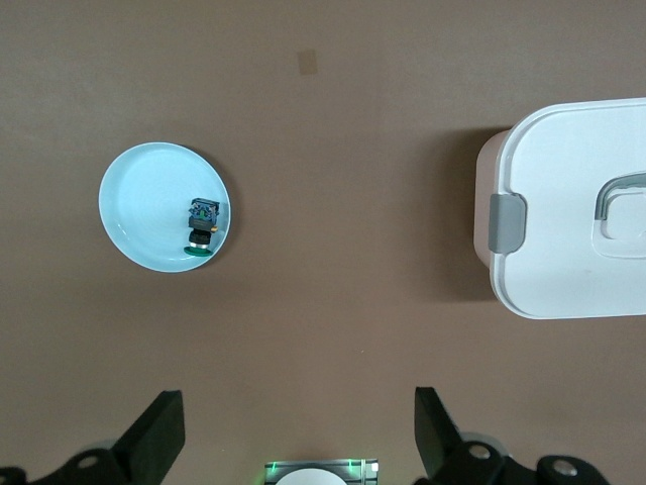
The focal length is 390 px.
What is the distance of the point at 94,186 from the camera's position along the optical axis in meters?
0.555

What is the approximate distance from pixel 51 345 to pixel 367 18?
679 mm

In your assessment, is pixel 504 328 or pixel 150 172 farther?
pixel 504 328

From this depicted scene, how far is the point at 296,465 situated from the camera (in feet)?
2.232

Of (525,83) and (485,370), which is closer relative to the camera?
(525,83)

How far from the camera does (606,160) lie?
39.6cm

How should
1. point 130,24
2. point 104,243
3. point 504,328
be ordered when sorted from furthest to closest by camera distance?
point 504,328, point 104,243, point 130,24

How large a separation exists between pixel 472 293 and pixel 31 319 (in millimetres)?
689

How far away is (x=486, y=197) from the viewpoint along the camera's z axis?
45.9 centimetres

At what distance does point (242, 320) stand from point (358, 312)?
0.595 ft

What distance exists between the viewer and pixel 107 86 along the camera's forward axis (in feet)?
1.709

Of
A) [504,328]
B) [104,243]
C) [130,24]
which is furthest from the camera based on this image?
[504,328]

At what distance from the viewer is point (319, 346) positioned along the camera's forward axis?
622 millimetres

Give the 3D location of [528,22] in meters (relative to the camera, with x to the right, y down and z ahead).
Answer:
(0.262, -0.290, 0.502)

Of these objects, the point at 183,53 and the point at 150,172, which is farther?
the point at 150,172

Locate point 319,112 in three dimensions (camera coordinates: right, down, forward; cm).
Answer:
(-0.9, -18.2, 53.1)

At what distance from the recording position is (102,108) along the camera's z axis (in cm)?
52.8

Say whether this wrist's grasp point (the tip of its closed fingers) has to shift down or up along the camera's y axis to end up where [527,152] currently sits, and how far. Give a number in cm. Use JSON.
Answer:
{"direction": "up", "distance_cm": 15.8}

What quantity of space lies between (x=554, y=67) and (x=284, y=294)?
1.607 ft

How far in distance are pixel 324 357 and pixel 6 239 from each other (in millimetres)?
510

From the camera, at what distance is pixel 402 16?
1.642 ft

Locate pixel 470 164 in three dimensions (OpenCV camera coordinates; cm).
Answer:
(20.4, -11.6, 54.9)

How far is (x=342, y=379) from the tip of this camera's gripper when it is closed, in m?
0.499

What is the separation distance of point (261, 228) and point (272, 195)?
0.051 meters

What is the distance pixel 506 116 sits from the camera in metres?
0.532

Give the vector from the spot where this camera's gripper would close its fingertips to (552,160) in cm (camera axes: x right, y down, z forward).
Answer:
(24.1, -15.0, 23.1)

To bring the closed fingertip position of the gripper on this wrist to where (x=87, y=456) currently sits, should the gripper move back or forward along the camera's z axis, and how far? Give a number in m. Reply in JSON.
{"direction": "back", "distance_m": 0.061}
